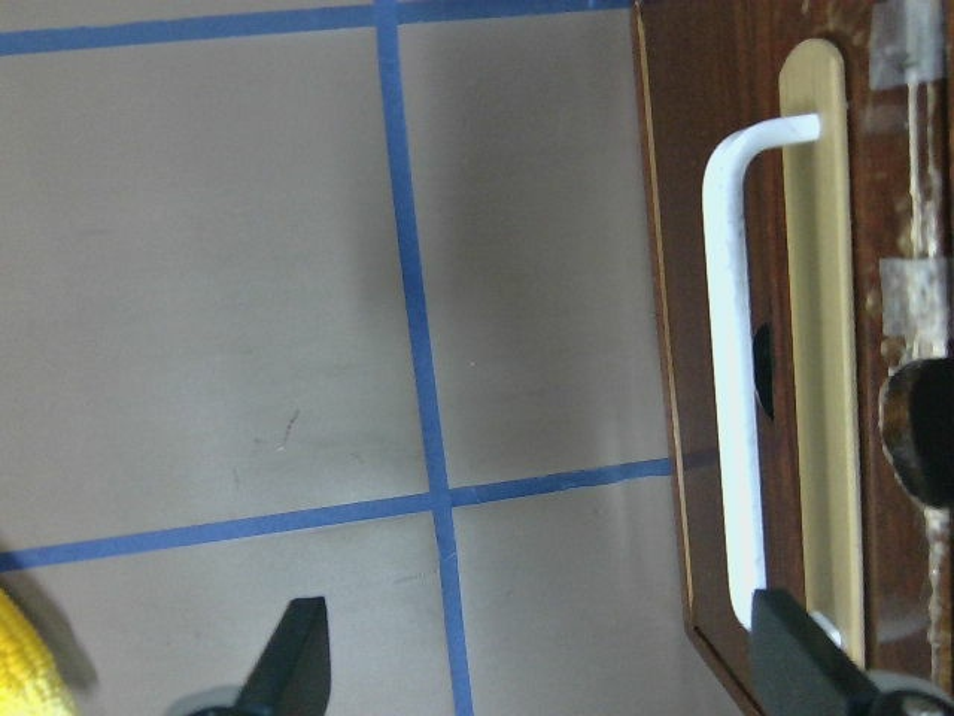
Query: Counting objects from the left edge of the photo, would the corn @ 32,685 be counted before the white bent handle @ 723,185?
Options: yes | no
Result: yes
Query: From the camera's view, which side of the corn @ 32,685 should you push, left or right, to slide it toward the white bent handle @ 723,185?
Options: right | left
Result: left
